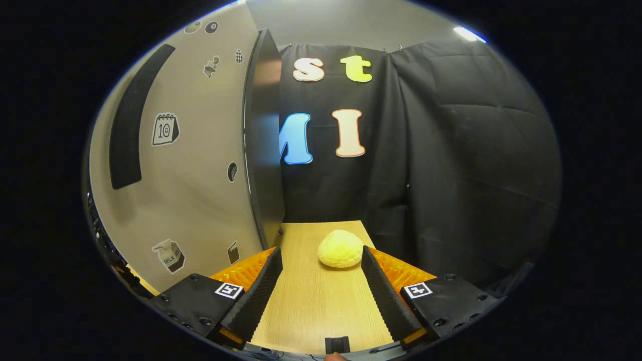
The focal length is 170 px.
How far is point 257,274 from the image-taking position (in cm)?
9.0

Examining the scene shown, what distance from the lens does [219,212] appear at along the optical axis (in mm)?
231

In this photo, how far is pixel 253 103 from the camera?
32.0 cm

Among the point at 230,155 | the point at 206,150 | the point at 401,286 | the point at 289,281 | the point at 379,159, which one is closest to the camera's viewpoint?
the point at 401,286

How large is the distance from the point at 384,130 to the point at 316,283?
841 millimetres

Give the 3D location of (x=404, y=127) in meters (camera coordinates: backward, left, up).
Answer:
(-0.733, -0.444, 0.347)

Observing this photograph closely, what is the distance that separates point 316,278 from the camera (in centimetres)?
41.3

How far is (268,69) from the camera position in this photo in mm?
371

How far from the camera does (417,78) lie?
0.580 meters

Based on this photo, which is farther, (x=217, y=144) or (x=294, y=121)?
(x=294, y=121)

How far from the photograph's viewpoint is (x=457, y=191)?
1.772 feet

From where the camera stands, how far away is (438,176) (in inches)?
24.59

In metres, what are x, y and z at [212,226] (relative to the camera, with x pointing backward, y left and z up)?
(-0.206, 0.177, -0.078)

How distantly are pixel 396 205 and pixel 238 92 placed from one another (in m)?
0.930

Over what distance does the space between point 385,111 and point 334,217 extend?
73.0 cm

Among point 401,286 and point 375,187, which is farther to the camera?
point 375,187

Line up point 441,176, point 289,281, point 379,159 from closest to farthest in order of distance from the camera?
1. point 289,281
2. point 441,176
3. point 379,159

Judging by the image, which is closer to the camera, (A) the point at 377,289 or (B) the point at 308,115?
(A) the point at 377,289

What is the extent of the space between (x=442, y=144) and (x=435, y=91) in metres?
0.327

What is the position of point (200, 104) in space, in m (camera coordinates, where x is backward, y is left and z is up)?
(-0.154, 0.178, 0.133)

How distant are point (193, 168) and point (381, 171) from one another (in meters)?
0.817

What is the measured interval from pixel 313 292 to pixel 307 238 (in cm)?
31.5

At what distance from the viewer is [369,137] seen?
78.4 cm
